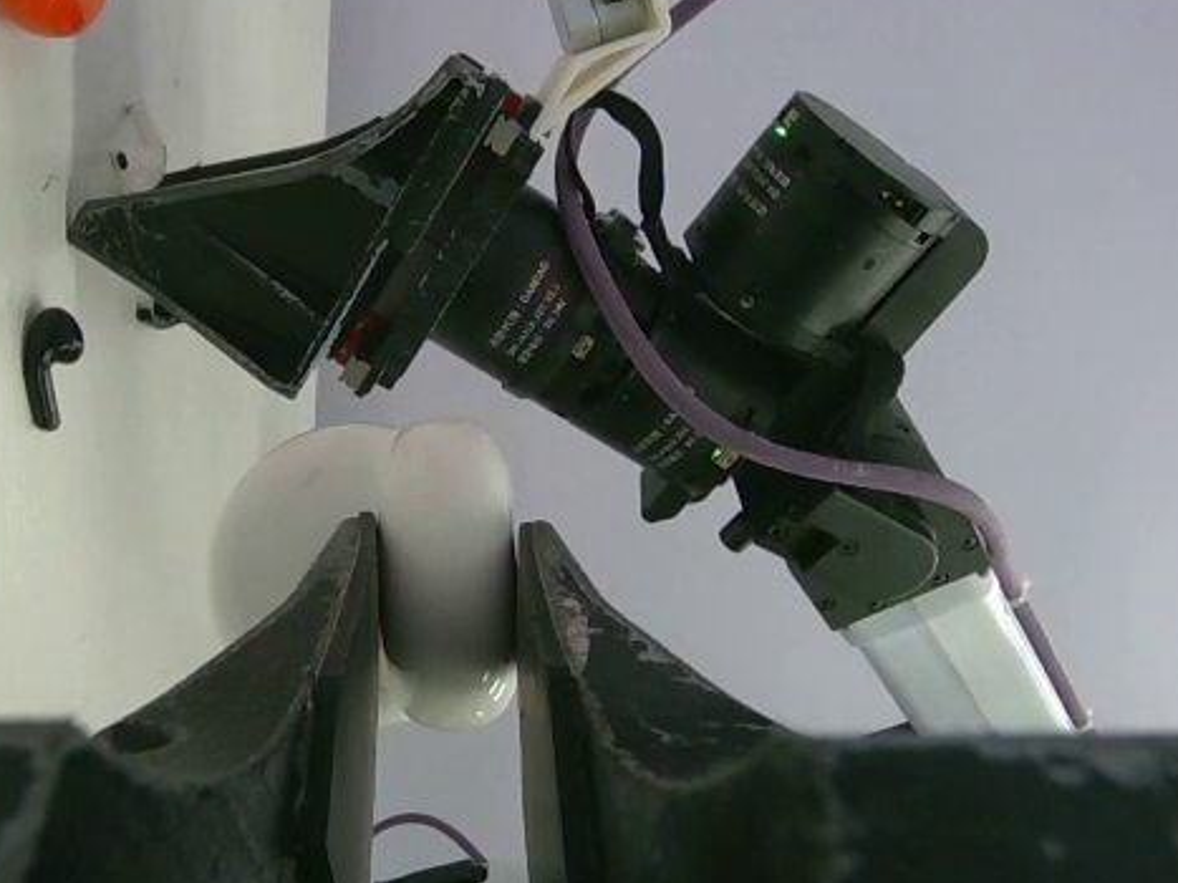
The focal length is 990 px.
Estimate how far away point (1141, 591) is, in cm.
84.2
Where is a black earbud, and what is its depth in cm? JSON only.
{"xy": [54, 341], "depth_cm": 25.5}
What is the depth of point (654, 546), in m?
0.846
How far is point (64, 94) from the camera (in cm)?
26.9
